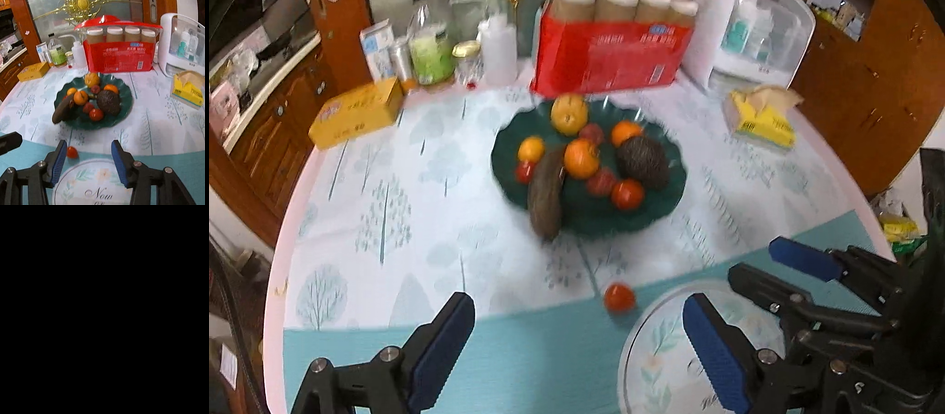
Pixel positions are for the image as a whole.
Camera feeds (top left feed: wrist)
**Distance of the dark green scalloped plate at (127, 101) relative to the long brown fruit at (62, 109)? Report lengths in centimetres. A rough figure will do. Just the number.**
18

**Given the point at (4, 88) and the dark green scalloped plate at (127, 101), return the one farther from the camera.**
point at (4, 88)

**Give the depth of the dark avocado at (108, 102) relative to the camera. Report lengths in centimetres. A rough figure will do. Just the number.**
27

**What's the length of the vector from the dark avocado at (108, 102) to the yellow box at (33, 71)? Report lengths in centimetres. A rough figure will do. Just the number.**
44

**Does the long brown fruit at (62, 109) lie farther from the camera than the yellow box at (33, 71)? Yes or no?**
No

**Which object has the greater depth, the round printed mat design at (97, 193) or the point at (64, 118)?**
point at (64, 118)

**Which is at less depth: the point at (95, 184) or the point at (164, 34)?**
point at (95, 184)

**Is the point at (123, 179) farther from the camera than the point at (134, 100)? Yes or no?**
No

